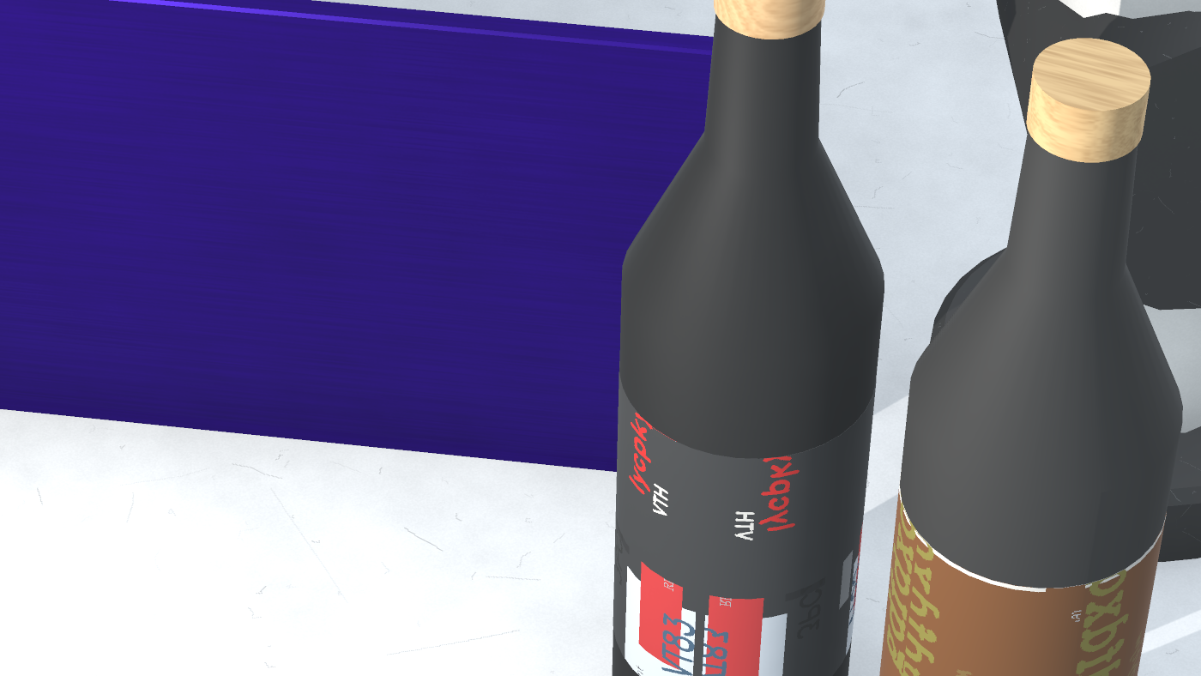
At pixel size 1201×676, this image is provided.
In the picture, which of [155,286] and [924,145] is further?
[924,145]

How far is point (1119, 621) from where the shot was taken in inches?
38.25

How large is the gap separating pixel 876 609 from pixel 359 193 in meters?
0.223

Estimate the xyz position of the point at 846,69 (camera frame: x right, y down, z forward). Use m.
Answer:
(0.098, -0.107, 1.362)

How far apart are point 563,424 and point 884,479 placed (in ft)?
0.377

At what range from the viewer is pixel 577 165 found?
3.533 feet

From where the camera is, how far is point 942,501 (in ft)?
3.104

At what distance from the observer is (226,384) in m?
1.182

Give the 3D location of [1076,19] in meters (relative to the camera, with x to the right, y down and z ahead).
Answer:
(0.148, -0.099, 1.067)

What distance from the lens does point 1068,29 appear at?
1068 mm

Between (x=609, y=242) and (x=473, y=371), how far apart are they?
0.279ft

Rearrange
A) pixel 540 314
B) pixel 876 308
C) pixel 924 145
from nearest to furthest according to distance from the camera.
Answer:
1. pixel 876 308
2. pixel 540 314
3. pixel 924 145

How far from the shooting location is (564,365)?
1.151 m

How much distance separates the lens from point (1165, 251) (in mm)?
1081

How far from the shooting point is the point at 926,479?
949 mm

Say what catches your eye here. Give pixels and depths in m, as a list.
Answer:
- laptop [331,218]: 1.110 m

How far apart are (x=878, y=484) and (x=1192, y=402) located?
0.372ft

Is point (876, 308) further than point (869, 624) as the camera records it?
No
